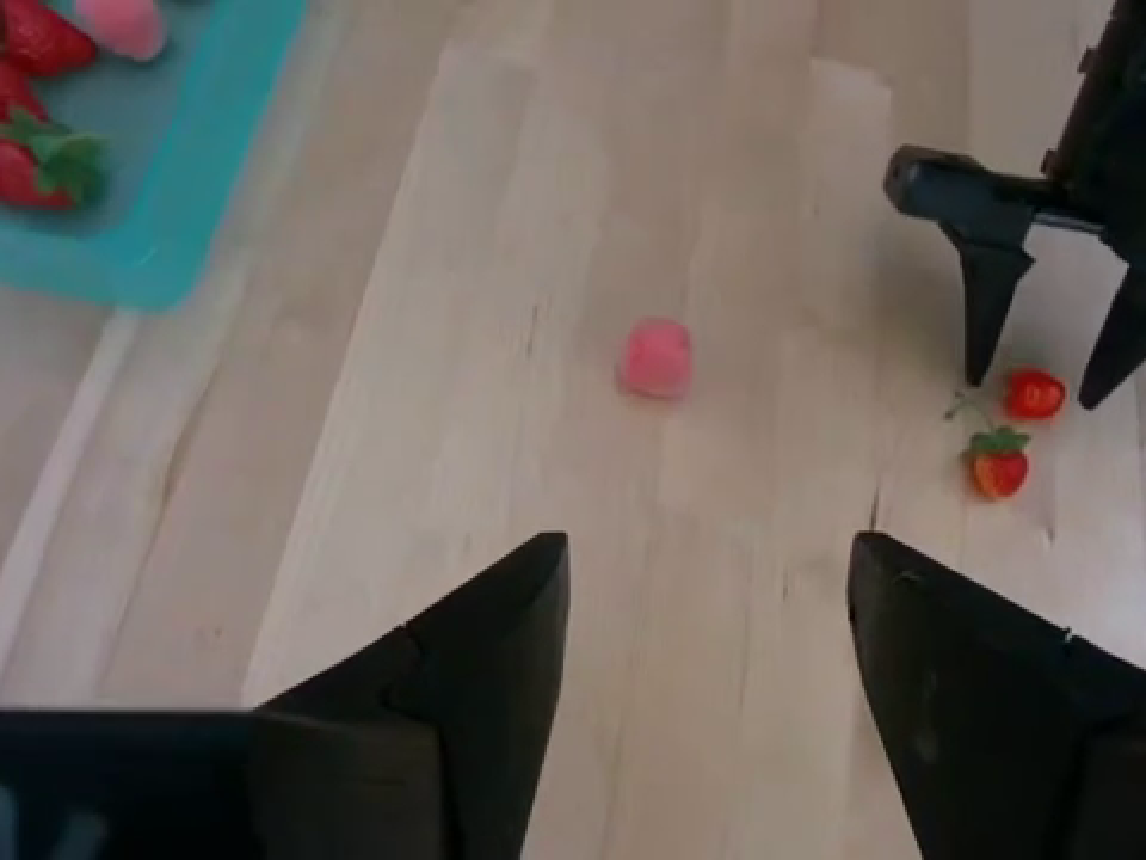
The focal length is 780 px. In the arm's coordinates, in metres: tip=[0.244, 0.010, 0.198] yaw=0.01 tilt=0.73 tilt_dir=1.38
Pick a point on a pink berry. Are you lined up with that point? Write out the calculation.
Pink berry: at (660, 347)
Spot straight below the gripper: (572, 676)
Gap right in the image: about 0.030 m
Gap up in the image: about 0.130 m
Image right, in the arm's axes = (cos(yaw), sin(yaw)) = (cos(0.01), sin(0.01)) = (1.000, 0.010)
Image up, in the arm's axes = (-sin(yaw), cos(yaw)) = (-0.010, 1.000)
Move = gap right * image right + gap up * image up = 0.030 * (1.000, 0.010) + 0.130 * (-0.010, 1.000) = (0.029, 0.130) m
Target = tip + move = (0.244, 0.010) + (0.029, 0.130) = (0.273, 0.140) m
Length of the move = sqrt(0.029^2 + 0.130^2) = 0.133 m
Lined up (within 0.02 m)? 0.133 >= 0.02, so no
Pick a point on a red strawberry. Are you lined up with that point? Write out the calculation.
Red strawberry: at (44, 44)
Spot straight below the gripper: (572, 676)
Gap right in the image: about -0.234 m
Gap up in the image: about 0.248 m
Image right, in the arm's axes = (cos(yaw), sin(yaw)) = (cos(0.01), sin(0.01)) = (1.000, 0.010)
Image up, in the arm's axes = (-sin(yaw), cos(yaw)) = (-0.010, 1.000)
Move = gap right * image right + gap up * image up = -0.234 * (1.000, 0.010) + 0.248 * (-0.010, 1.000) = (-0.236, 0.246) m
Target = tip + move = (0.244, 0.010) + (-0.236, 0.246) = (0.008, 0.256) m
Length of the move = sqrt((-0.236)^2 + 0.246^2) = 0.341 m
Lined up (within 0.02 m)? 0.341 >= 0.02, so no
